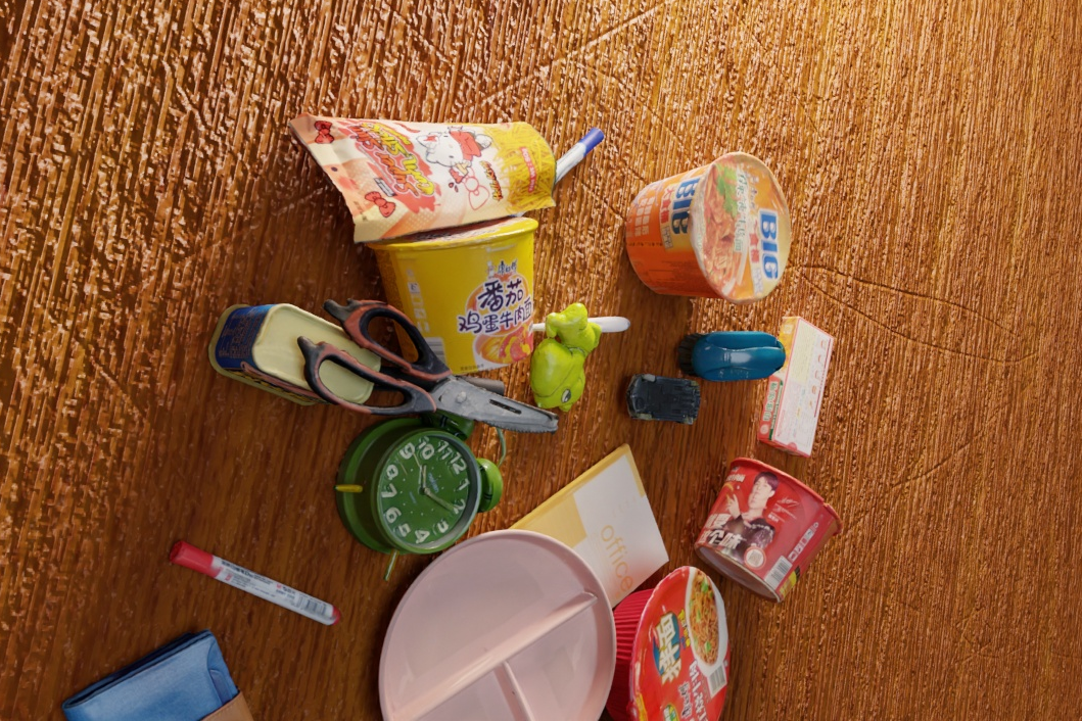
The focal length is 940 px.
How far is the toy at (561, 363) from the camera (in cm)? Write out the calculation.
Edges: (580, 302), (545, 409)
Physical size parallel to the image plane ≈ 10.6 cm
Size in the image = sqrt((580 - 545)^2 + (409 - 302)^2) = 113 px
Distance = focal length * physical size / size in the image = 940 * 10.6 / 113 = 88.2 cm
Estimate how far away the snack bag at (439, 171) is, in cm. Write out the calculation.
Edges: (307, 149), (556, 158)
Physical size parallel to the image plane ≈ 20.6 cm
Size in the image = sqrt((556 - 307)^2 + (158 - 149)^2) = 249 px
Distance = focal length * physical size / size in the image = 940 * 20.6 / 249 = 77.8 cm
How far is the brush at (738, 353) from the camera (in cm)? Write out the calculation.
Edges: (678, 356), (785, 356)
Physical size parallel to the image plane ≈ 11.8 cm
Size in the image = 785 - 678 = 107 px
Distance = focal length * physical size / size in the image = 940 * 11.8 / 107 = 103.7 cm
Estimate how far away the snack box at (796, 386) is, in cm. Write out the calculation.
Edges: (809, 322), (782, 450)
Physical size parallel to the image plane ≈ 15.8 cm
Size in the image = sqrt((809 - 782)^2 + (450 - 322)^2) = 131 px
Distance = focal length * physical size / size in the image = 940 * 15.8 / 131 = 113.4 cm
